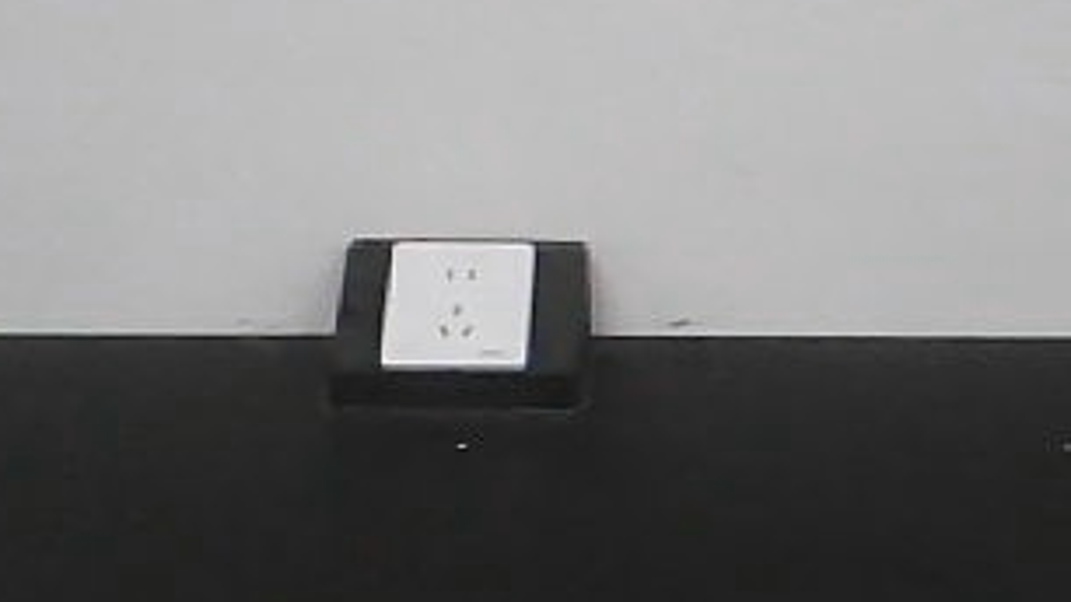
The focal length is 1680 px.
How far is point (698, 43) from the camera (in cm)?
100.0
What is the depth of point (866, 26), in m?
0.99
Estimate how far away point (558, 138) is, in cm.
102.1
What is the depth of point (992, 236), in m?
1.05
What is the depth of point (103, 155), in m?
1.02
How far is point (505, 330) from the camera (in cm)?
101.1
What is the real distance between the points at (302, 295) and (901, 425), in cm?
38.4
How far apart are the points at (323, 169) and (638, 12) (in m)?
0.21
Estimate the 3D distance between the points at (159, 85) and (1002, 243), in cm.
51.9
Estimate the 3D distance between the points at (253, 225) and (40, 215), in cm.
13.1
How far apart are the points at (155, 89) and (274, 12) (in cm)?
9.0
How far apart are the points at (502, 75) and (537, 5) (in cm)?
4.9
